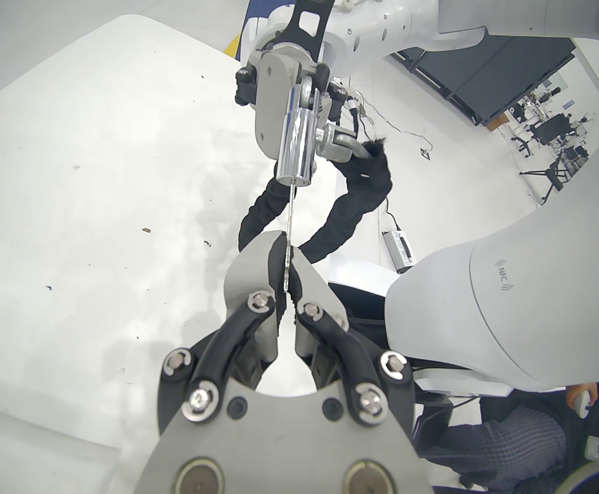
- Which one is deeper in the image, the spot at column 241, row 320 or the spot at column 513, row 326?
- Checking the spot at column 513, row 326 against the spot at column 241, row 320, the farther from the camera turns out to be the spot at column 513, row 326.
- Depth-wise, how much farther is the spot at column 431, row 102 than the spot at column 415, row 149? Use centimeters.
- The distance from the camera to the spot at column 431, row 102 exceeds that to the spot at column 415, row 149 by 82.3 cm.
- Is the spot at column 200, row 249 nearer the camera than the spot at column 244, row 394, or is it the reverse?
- The spot at column 200, row 249 and the spot at column 244, row 394 differ in depth, and the closer of them is the spot at column 244, row 394.
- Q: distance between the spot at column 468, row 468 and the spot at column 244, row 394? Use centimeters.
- The spot at column 468, row 468 and the spot at column 244, row 394 sit about 91.8 cm from each other.
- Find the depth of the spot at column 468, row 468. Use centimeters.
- The range from the camera to the spot at column 468, row 468 is 55.4 cm.
